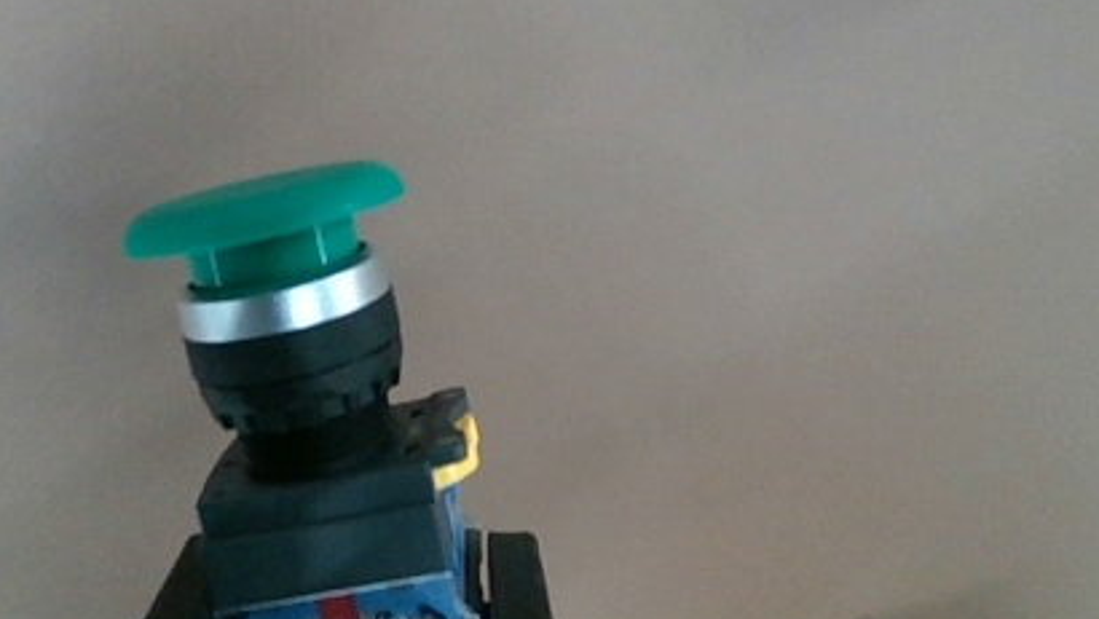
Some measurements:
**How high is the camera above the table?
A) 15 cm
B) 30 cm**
B) 30 cm

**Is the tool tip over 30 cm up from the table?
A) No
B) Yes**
A) No

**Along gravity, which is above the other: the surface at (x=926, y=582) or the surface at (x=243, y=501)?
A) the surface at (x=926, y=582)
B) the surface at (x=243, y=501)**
B) the surface at (x=243, y=501)

